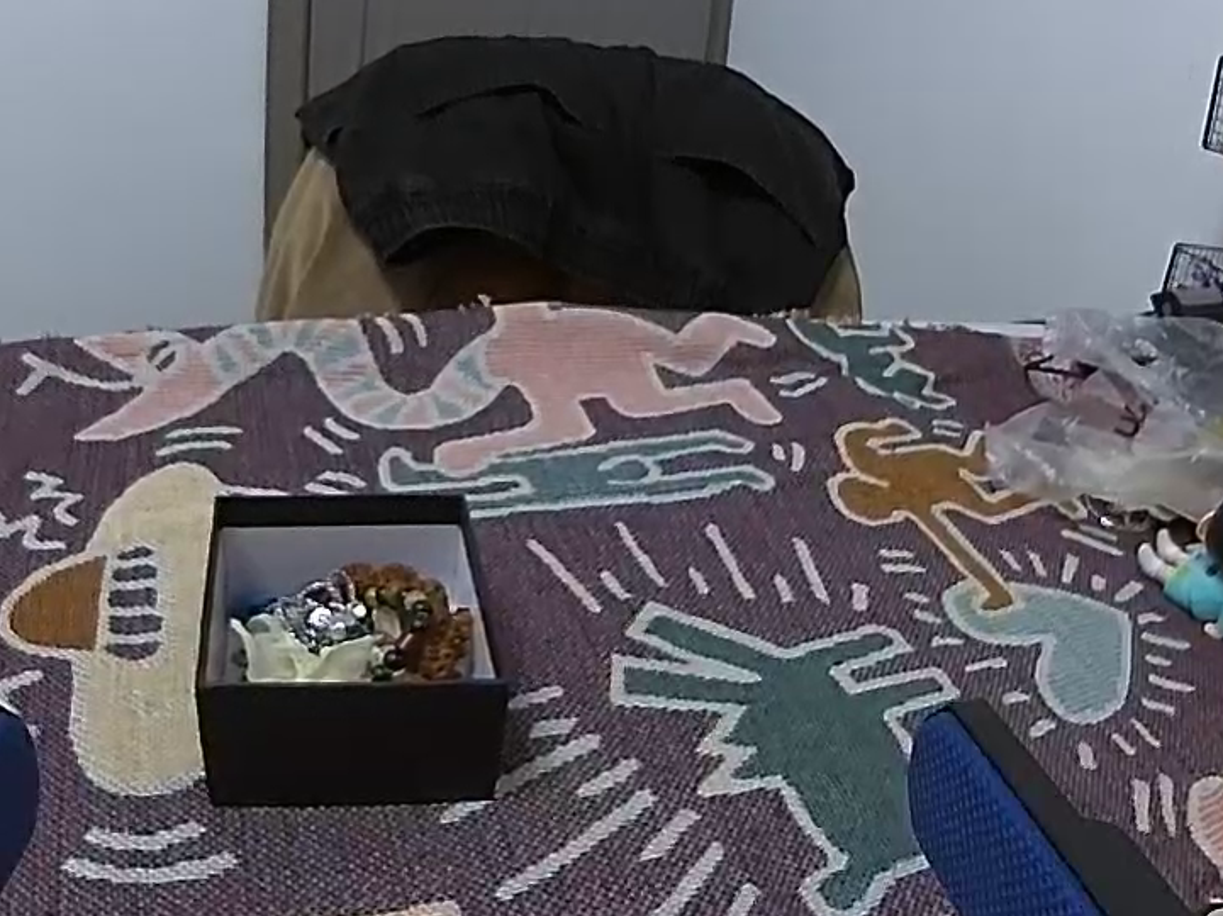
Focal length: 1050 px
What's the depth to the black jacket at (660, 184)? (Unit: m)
~0.875 m
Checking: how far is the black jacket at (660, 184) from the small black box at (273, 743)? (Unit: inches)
~26.0 in
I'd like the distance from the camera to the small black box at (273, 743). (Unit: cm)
~33.3 cm
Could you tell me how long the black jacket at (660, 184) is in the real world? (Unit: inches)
~19.3 in
